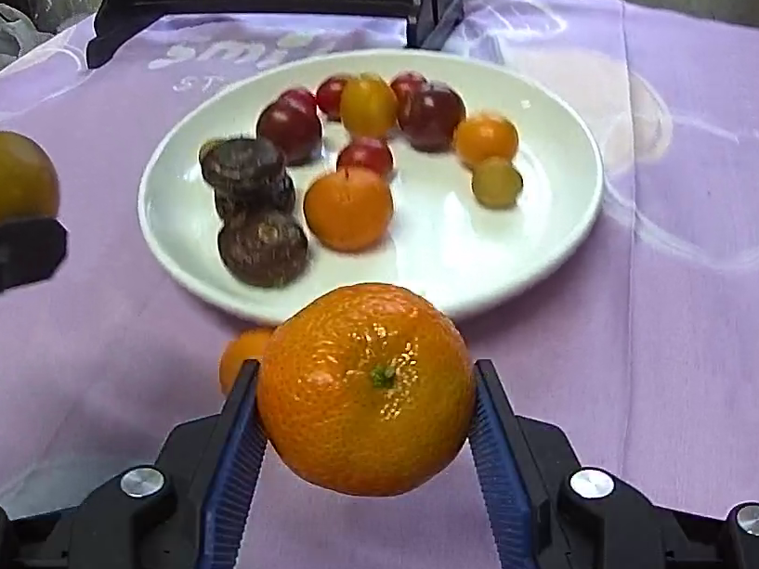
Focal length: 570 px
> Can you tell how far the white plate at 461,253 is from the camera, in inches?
It's roughly 11.1 inches from the lens.
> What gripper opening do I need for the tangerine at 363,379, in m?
I'd put it at 0.040 meters.
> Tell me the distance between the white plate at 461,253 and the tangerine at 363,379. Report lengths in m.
That's roughly 0.193 meters.
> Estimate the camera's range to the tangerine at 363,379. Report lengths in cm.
Maybe 9.6 centimeters.
